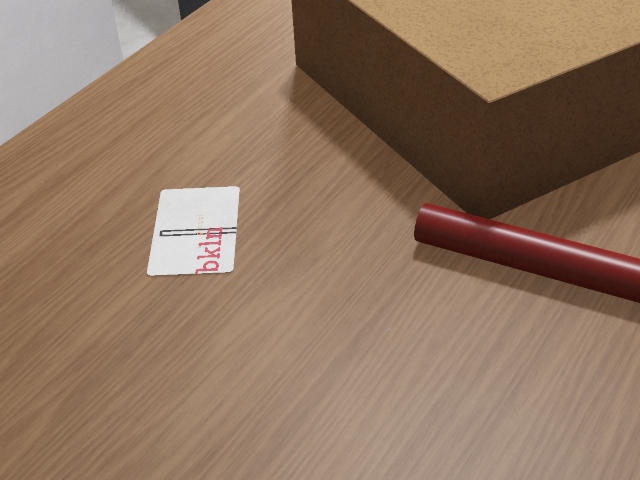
In camera coordinates, the card located at (195, 232) has a depth of 63.9 cm.
The distance from the surface at (431, 53) to the card located at (195, 232) is 18.9 cm.
Along the optical axis, the surface at (180, 127) is offset behind the surface at (431, 53) by 11.7 cm.
Along the depth axis, the surface at (496, 31) lies beyond the surface at (570, 407) by 11.3 cm.
In this image, the depth of the surface at (449, 219) is roughly 60.0 cm.
The surface at (90, 176) has a depth from the camera of 69.1 cm.
Measured from the camera, the surface at (222, 284) is 60.2 cm away.
The 3D distance between the surface at (222, 284) and the surface at (90, 176) comes to 15.3 cm.
